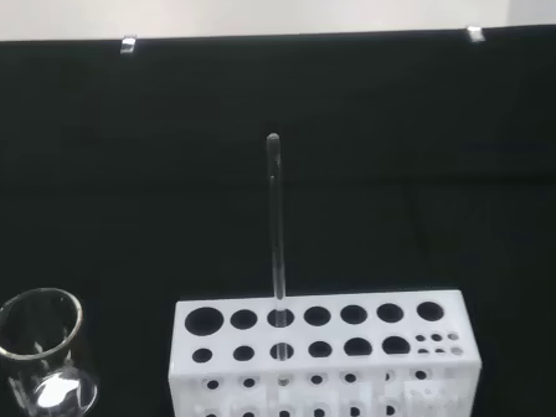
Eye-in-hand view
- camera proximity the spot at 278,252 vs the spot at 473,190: The spot at 278,252.
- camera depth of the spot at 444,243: 77cm.
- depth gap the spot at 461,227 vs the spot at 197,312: 18cm.
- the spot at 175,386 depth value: 56cm.
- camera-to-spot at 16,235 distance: 79cm.
